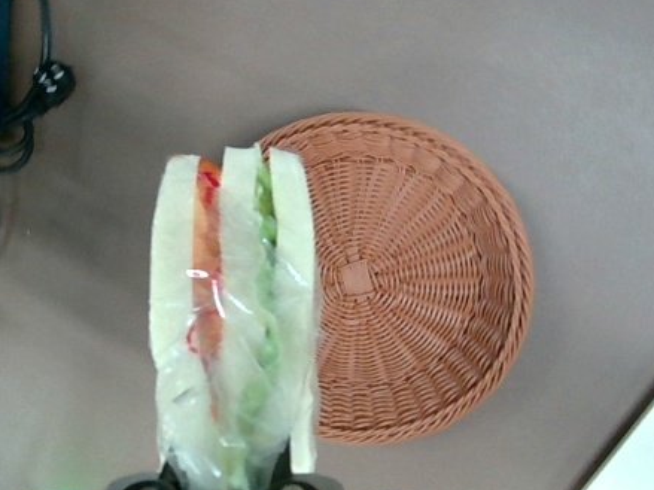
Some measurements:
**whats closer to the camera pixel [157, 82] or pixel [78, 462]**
pixel [157, 82]

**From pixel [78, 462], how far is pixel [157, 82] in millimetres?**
449

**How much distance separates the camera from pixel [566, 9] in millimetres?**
471

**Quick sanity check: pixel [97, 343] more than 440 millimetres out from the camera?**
Yes

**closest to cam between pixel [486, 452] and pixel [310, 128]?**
pixel [310, 128]

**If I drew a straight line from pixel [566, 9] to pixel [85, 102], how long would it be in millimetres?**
437

